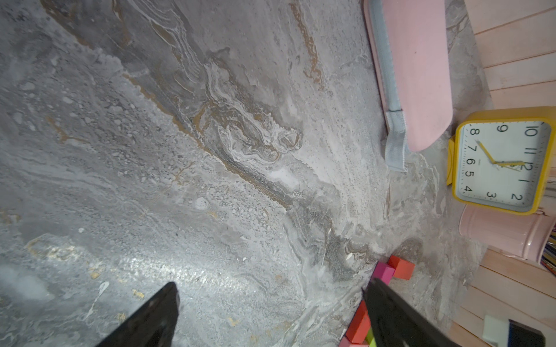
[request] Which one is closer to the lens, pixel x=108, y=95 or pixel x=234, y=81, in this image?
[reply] Pixel x=108, y=95.
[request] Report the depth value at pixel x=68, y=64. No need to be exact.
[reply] About 110 mm.
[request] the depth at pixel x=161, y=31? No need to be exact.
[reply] About 126 mm.
